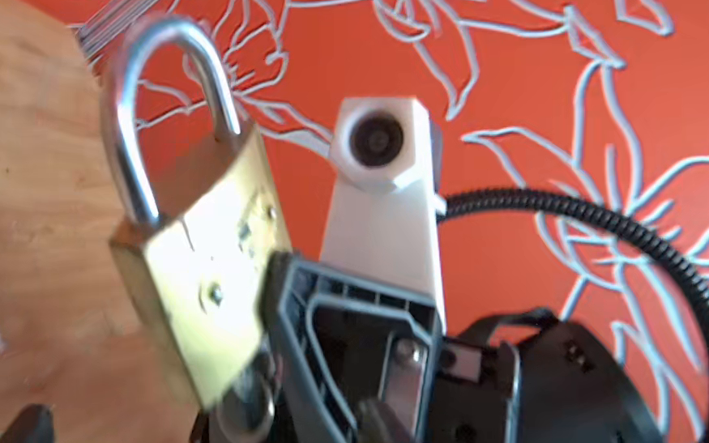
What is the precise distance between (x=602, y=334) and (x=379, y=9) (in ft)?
1.476

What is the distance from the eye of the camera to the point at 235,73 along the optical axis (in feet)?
2.613

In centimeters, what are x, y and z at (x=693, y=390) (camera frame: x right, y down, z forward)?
(33.7, 15.5, 73.9)

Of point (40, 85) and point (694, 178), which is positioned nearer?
point (40, 85)

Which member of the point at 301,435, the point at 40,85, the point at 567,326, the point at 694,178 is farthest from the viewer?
the point at 694,178

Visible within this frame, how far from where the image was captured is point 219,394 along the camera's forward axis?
12.1 cm

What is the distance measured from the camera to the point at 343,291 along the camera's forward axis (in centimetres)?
16.1

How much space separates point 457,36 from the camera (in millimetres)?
760

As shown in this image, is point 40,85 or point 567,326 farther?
point 40,85

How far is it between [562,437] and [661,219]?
0.556m

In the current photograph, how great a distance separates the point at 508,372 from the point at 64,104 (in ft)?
1.927

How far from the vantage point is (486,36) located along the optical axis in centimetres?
75.5

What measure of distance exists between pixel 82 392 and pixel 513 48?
626mm

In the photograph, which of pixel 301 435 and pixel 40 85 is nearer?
pixel 301 435

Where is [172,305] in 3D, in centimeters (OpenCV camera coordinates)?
(-3.5, 1.5, 10.4)

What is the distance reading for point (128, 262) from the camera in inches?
3.85

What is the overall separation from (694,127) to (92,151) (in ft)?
2.273

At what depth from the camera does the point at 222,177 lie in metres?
0.112

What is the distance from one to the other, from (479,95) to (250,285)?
0.677m

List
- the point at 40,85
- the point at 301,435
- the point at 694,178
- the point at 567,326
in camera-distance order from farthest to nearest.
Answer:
the point at 694,178 > the point at 40,85 > the point at 567,326 > the point at 301,435

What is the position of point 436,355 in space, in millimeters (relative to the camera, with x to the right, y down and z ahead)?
(23, 38, 199)

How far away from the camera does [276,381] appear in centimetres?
14.7

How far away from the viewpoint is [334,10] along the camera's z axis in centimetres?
77.8
